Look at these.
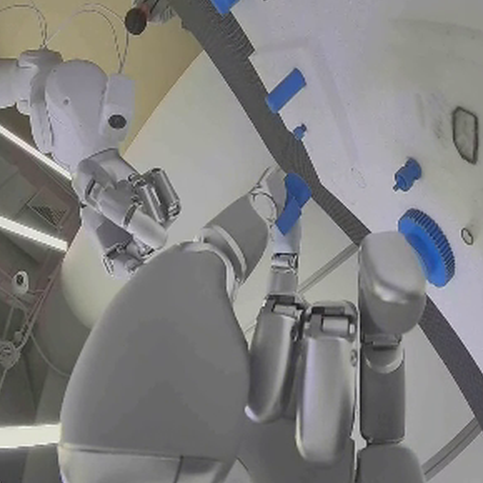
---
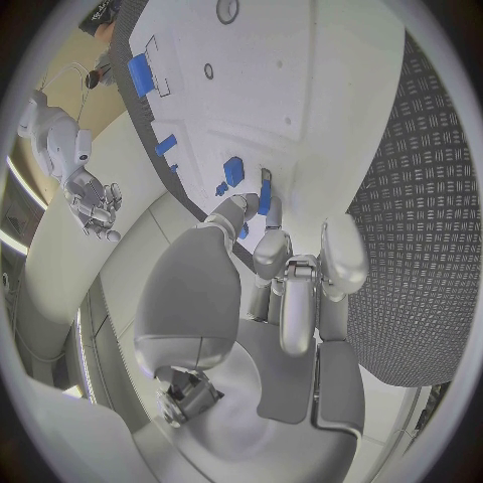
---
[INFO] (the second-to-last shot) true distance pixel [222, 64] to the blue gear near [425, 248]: 50.6 cm
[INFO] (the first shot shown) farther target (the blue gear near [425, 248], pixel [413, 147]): The blue gear near [425, 248]
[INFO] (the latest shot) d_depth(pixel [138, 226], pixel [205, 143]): 104.0 cm
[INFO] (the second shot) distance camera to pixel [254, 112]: 8.9 cm
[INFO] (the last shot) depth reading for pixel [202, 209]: 36.2 cm
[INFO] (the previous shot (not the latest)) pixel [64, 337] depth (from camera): 160.3 cm
